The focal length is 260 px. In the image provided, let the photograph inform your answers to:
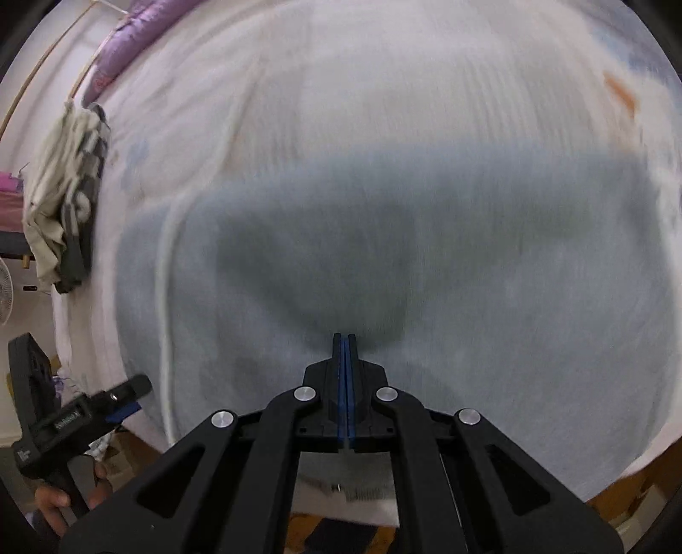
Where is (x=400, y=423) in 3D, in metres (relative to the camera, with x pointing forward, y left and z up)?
(0.064, -0.017, -0.041)

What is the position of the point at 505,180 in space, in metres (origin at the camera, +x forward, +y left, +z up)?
(0.113, -0.087, 0.052)

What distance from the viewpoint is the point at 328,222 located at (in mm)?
128

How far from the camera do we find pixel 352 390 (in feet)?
0.27

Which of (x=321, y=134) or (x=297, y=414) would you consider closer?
(x=297, y=414)

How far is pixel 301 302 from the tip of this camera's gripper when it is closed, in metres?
0.03

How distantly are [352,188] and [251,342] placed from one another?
3.85 inches

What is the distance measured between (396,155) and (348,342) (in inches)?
3.75

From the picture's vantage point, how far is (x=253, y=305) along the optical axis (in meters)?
0.14

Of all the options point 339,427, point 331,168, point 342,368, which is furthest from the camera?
point 331,168

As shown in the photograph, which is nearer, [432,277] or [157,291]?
[432,277]

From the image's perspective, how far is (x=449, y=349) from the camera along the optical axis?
11.4 centimetres

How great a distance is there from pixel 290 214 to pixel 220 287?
0.196 feet

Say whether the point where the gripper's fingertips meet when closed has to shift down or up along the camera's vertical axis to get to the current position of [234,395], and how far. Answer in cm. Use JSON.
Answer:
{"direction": "down", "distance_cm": 3.4}

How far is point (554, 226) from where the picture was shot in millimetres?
106

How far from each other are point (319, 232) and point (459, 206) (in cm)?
7.1

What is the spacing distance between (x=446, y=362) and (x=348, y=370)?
5.2 cm

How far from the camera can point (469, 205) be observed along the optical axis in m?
0.12

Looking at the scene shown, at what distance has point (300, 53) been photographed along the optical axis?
0.635 ft

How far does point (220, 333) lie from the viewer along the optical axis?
0.14 meters

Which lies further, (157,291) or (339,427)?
(157,291)

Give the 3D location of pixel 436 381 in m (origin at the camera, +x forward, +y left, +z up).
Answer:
(0.113, -0.046, -0.049)

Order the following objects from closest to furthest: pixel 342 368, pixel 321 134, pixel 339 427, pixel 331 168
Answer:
pixel 339 427 < pixel 342 368 < pixel 331 168 < pixel 321 134

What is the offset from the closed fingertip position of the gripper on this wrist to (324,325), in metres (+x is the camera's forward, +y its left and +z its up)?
(-0.003, 0.009, 0.014)

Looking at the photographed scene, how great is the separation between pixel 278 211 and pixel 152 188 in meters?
0.25

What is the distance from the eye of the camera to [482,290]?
0.11m

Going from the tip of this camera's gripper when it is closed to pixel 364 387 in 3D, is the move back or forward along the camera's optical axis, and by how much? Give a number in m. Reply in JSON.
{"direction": "back", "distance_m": 0.044}
